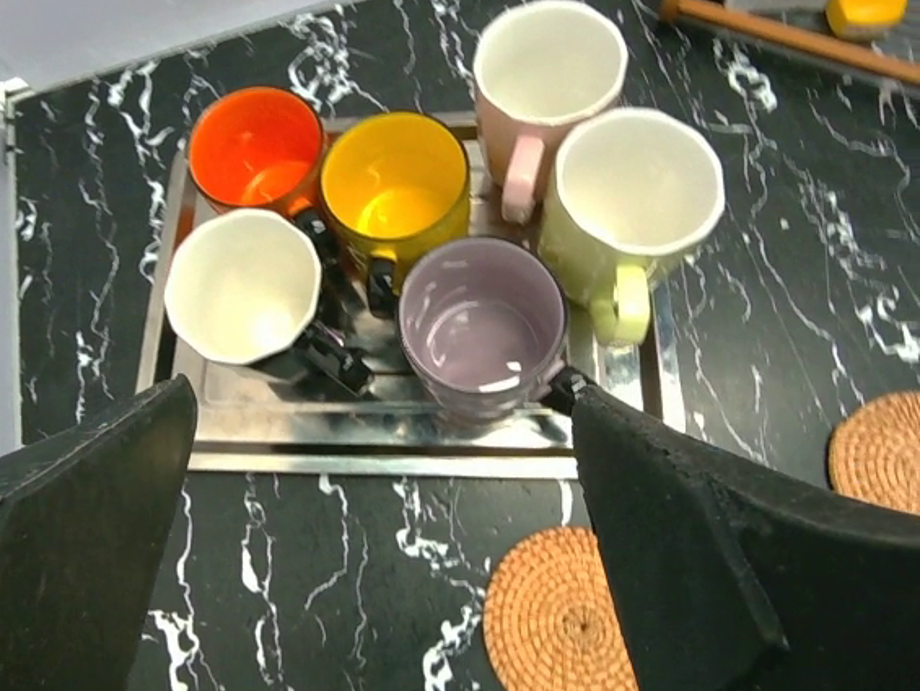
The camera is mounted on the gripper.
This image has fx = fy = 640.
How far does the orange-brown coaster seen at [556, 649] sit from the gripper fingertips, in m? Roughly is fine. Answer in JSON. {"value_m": 0.28}
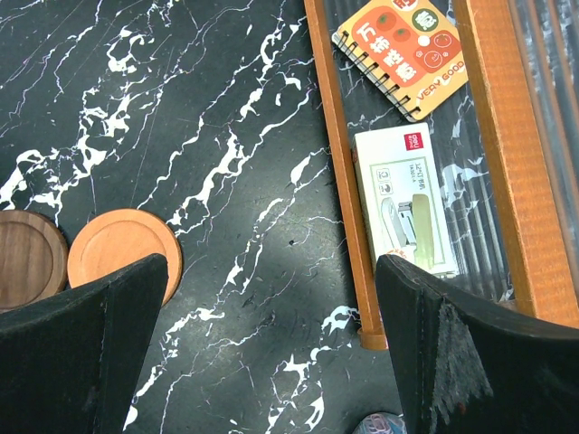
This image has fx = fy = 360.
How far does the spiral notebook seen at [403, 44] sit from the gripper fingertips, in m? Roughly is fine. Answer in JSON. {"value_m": 0.24}
